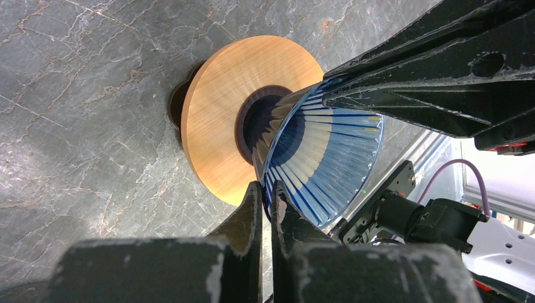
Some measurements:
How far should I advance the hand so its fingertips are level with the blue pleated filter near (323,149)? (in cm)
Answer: 4.4 cm from the fingertips.
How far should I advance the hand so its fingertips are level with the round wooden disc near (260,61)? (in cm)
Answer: 7.5 cm from the fingertips.
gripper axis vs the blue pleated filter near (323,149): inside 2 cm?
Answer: no
